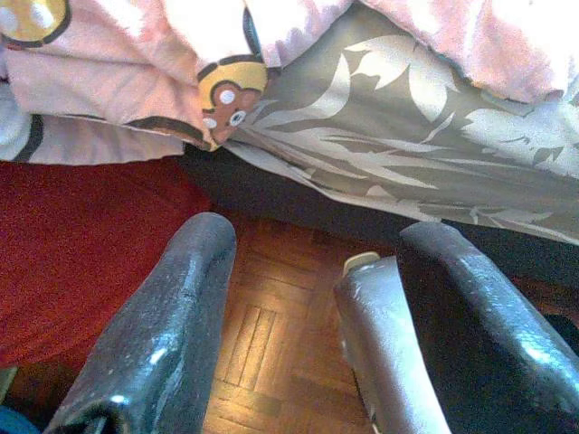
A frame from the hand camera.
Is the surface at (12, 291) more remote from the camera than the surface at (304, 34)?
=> Yes.
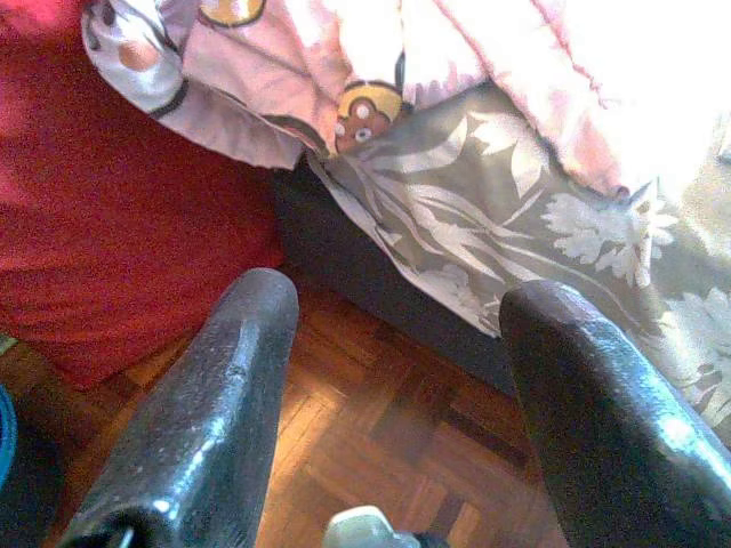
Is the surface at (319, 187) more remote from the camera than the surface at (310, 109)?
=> Yes.
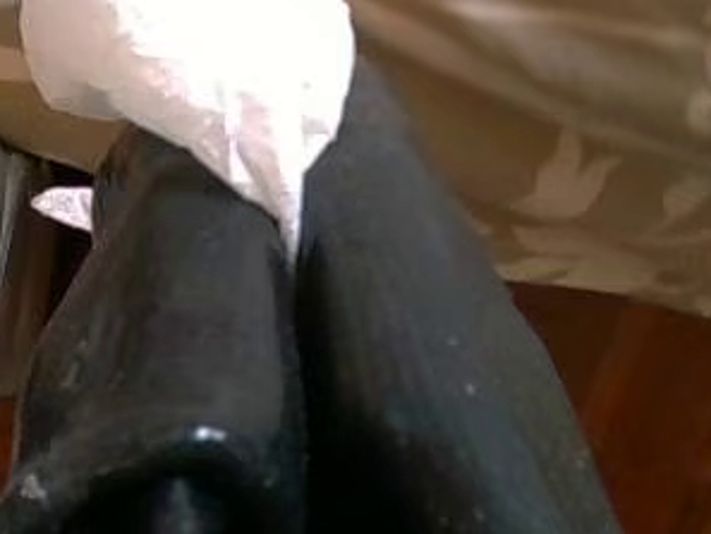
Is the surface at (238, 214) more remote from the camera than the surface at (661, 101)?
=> No.
